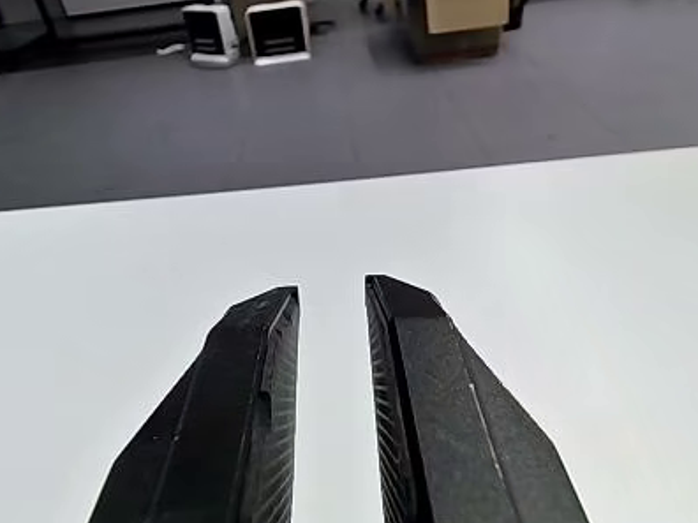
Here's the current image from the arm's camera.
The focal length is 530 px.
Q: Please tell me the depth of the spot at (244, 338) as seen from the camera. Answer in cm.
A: It's 7.5 centimetres away.
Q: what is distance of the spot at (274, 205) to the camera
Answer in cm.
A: Roughly 44.8 centimetres.
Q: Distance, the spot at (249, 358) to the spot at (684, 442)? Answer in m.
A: About 0.251 metres.
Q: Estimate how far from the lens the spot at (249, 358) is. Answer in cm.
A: Approximately 7.1 centimetres.
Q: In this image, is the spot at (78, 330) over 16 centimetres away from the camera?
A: Yes.
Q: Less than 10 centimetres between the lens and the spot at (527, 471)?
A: Yes.
